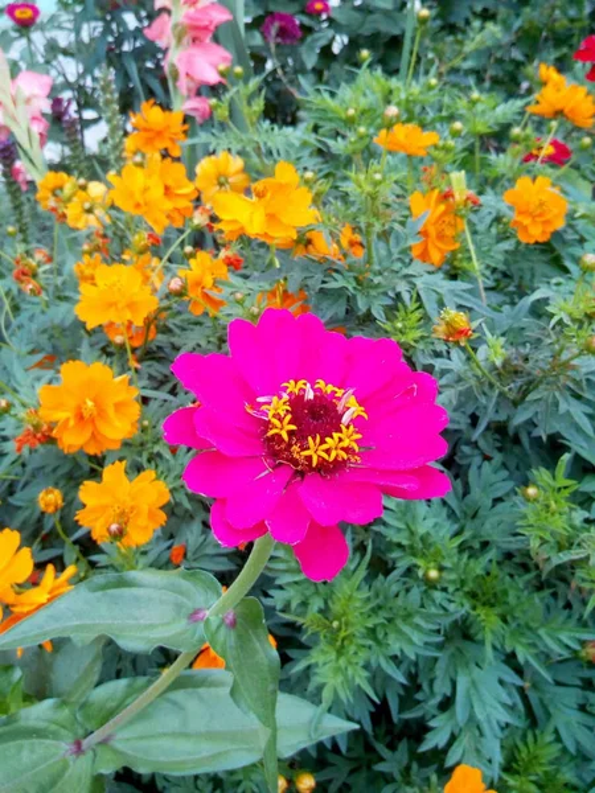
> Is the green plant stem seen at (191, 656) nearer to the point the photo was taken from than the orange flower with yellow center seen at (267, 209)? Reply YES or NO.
YES
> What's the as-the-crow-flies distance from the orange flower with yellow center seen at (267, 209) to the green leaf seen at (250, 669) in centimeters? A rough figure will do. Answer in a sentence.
The direct distance between the orange flower with yellow center seen at (267, 209) and the green leaf seen at (250, 669) works out to 21 cm.
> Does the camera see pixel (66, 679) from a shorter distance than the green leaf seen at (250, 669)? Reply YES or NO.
NO
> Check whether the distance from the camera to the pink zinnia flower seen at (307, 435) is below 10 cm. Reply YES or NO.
NO
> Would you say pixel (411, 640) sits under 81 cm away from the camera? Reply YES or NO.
YES
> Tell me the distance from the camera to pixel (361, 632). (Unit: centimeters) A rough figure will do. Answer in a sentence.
The depth at pixel (361, 632) is 43 cm.
